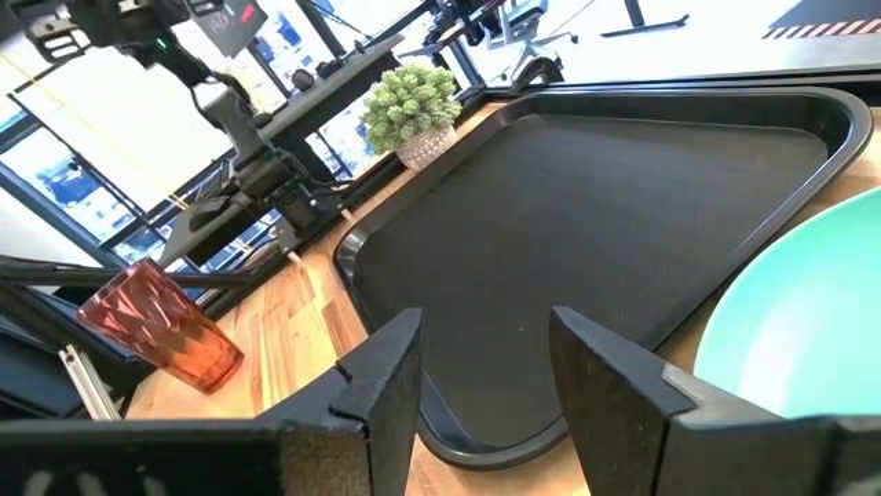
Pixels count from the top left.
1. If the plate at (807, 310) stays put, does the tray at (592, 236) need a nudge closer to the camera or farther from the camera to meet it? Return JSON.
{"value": "closer"}
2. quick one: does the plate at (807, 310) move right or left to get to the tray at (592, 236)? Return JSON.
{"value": "left"}
